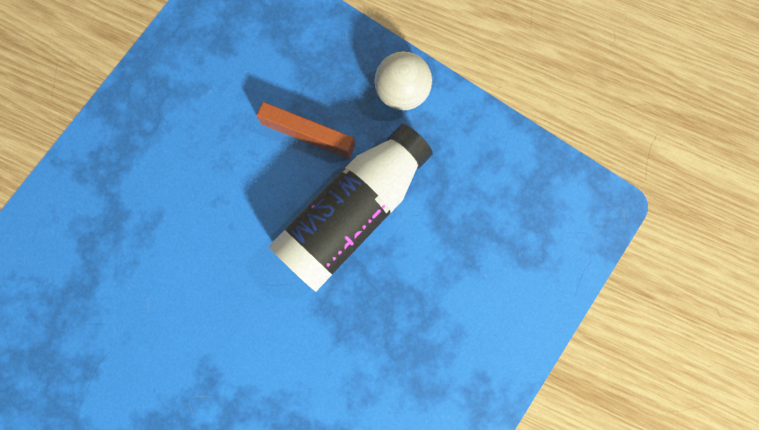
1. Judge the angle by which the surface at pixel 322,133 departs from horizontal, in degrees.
0
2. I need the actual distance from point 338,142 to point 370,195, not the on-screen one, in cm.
5
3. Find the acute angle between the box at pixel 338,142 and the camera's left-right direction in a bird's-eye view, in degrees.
22
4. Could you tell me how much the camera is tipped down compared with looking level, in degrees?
80
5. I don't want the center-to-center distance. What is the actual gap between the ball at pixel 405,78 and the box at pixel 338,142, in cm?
3
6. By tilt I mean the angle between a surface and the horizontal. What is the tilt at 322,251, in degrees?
25
